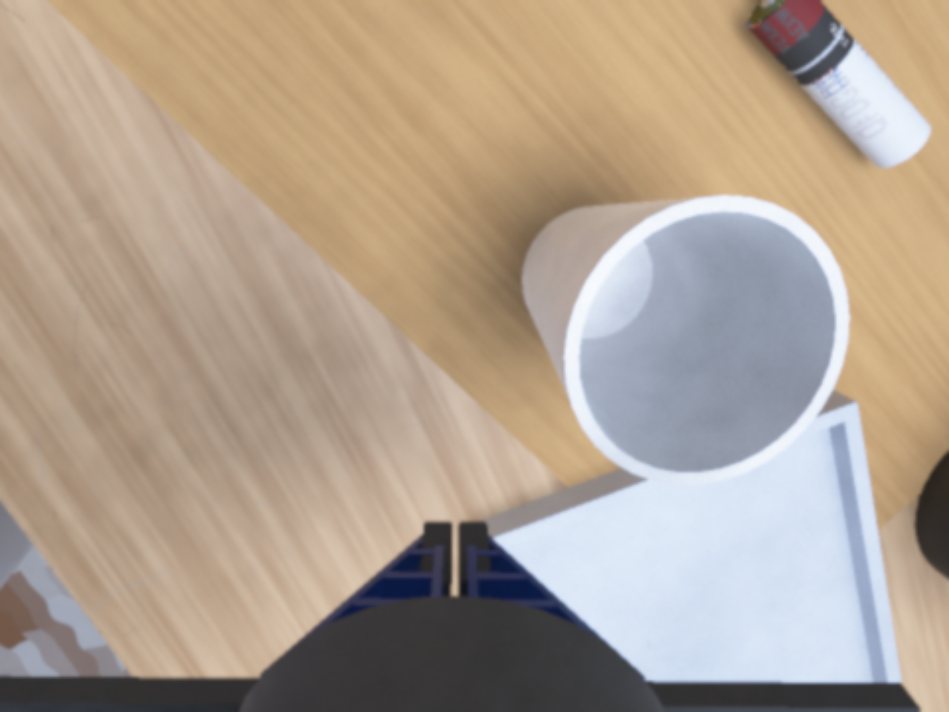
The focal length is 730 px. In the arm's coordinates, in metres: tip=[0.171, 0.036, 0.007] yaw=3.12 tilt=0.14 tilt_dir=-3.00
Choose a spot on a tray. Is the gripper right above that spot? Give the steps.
Tray: at (726, 564)
Going straight down, the gripper lands at: (421, 403)
Gap right in the picture ≈ 0.117 m
Gap up in the picture ≈ -0.069 m
Picture right, in the arm's axes = (cos(yaw), sin(yaw)) = (cos(3.12), sin(3.12)) = (-1.000, 0.022)
Picture up, in the arm's axes = (-sin(yaw), cos(yaw)) = (-0.022, -1.000)
Move = gap right * picture right + gap up * picture up = 0.117 * (-1.000, 0.022) + (-0.069) * (-0.022, -1.000) = (-0.115, 0.072) m
Target = tip + move = (0.171, 0.036) + (-0.115, 0.072) = (0.056, 0.108) m
Length of the move = sqrt((-0.115)^2 + 0.072^2) = 0.136 m
Lined up (within 0.02 m)? 0.136 >= 0.02, so no
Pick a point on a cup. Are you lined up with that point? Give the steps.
Cup: at (689, 331)
Going straight down, the gripper lands at: (421, 403)
Gap right in the picture ≈ 0.077 m
Gap up in the picture ≈ 0.033 m
Picture right, in the arm's axes = (cos(yaw), sin(yaw)) = (cos(3.12), sin(3.12)) = (-1.000, 0.022)
Picture up, in the arm's axes = (-sin(yaw), cos(yaw)) = (-0.022, -1.000)
Move = gap right * picture right + gap up * picture up = 0.077 * (-1.000, 0.022) + 0.033 * (-0.022, -1.000) = (-0.078, -0.031) m
Target = tip + move = (0.171, 0.036) + (-0.078, -0.031) = (0.093, 0.005) m
Length of the move = sqrt((-0.078)^2 + (-0.031)^2) = 0.084 m
Lined up (within 0.02 m)? 0.084 >= 0.02, so no
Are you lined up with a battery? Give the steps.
Battery: at (841, 78)
Going straight down, the gripper lands at: (421, 403)
Gap right in the picture ≈ 0.124 m
Gap up in the picture ≈ 0.105 m
Picture right, in the arm's axes = (cos(yaw), sin(yaw)) = (cos(3.12), sin(3.12)) = (-1.000, 0.022)
Picture up, in the arm's axes = (-sin(yaw), cos(yaw)) = (-0.022, -1.000)
Move = gap right * picture right + gap up * picture up = 0.124 * (-1.000, 0.022) + 0.105 * (-0.022, -1.000) = (-0.126, -0.102) m
Target = tip + move = (0.171, 0.036) + (-0.126, -0.102) = (0.045, -0.066) m
Length of the move = sqrt((-0.126)^2 + (-0.102)^2) = 0.162 m
Lined up (within 0.02 m)? 0.162 >= 0.02, so no
